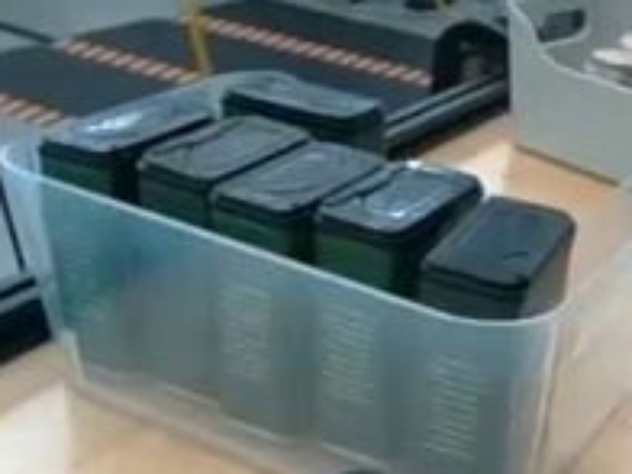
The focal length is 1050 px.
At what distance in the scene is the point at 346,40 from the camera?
3.974 meters

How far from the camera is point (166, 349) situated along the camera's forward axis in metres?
0.346

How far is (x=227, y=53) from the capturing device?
377.7cm

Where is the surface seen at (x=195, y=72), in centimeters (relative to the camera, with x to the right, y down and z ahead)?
(-35.3, -51.2, 358.1)

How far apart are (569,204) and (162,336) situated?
275 mm

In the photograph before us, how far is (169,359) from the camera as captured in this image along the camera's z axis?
1.140ft

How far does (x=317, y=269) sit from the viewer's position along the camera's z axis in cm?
32.0

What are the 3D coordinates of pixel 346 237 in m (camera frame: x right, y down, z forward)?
(0.010, 0.000, 0.310)

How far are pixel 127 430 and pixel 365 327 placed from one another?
116mm

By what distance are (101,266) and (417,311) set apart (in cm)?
11.5

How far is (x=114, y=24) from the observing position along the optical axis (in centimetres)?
405.5

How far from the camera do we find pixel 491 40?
0.713m

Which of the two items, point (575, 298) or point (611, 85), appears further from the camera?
point (611, 85)

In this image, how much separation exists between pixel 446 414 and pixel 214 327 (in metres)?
0.077

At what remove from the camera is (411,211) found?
12.46 inches

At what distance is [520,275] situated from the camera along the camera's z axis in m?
0.282

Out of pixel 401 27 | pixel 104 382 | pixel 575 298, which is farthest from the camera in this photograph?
pixel 401 27

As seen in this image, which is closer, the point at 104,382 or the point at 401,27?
the point at 104,382

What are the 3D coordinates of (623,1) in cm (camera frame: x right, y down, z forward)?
(19.6, -15.3, 66.5)

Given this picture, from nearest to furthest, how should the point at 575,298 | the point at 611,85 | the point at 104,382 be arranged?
the point at 575,298, the point at 104,382, the point at 611,85

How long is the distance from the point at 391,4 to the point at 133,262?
14.150ft

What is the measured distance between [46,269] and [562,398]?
169 mm
